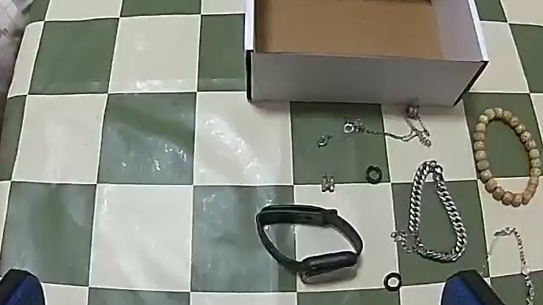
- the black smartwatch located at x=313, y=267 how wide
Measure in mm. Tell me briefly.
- 72 millimeters or so.
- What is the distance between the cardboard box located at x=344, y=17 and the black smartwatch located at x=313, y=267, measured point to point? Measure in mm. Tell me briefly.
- Roughly 225 millimeters in a straight line.
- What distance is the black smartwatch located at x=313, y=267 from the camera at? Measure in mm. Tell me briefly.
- Approximately 321 millimeters.
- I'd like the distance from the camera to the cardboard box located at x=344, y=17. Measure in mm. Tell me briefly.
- Approximately 423 millimeters.
